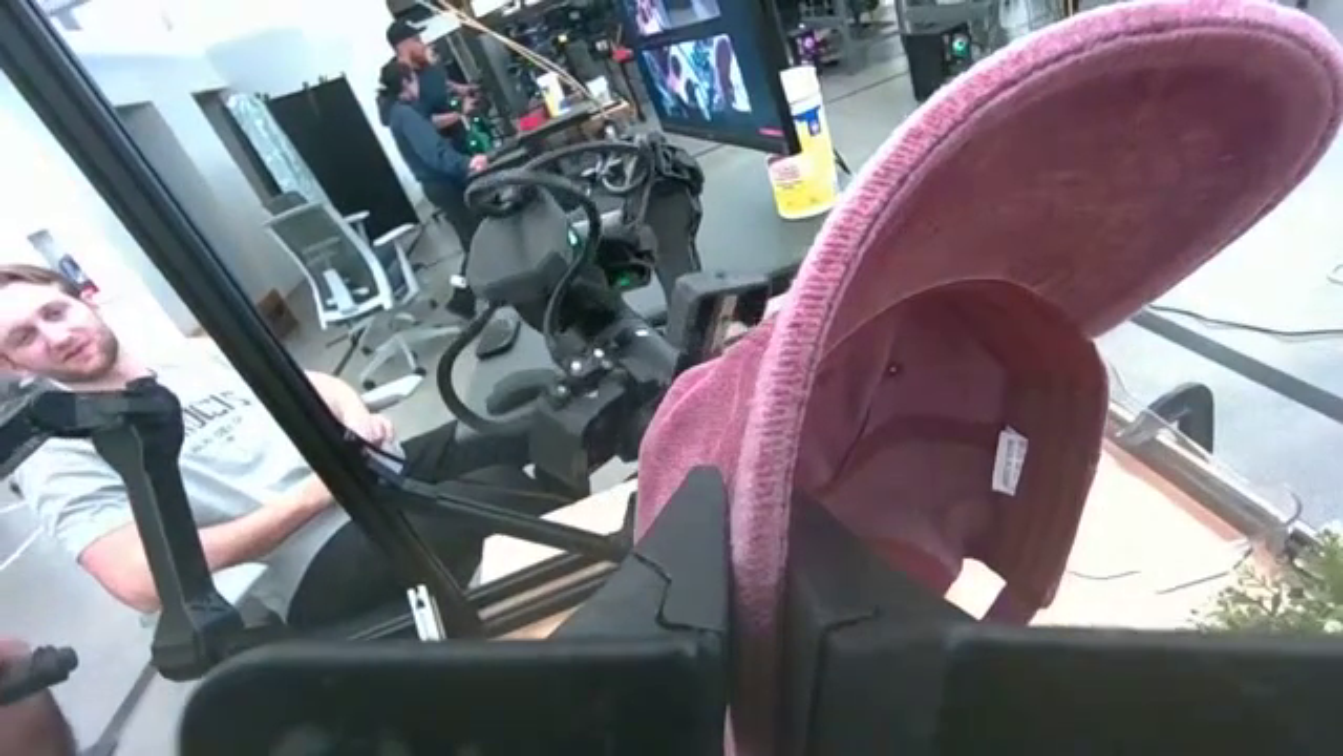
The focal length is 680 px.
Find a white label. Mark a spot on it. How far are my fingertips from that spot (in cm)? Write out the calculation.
Where the fingertips would meet: at (732, 498), depth ≈ 10.9 cm
White label: at (1010, 463), depth ≈ 16.8 cm
Forward = object depth − fingertip depth = 16.8 − 10.9 = 5.9 cm
Right of the fingertips ≈ 7.5 cm
Down from the fingertips ≈ 0.1 cm
Straight-line distance = √(forward² + right² + down²) = √(5.9² + 7.5² + 0.1²) = 9.5 cm
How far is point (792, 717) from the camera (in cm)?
7.5
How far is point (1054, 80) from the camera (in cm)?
8.4
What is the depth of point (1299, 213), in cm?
238.8
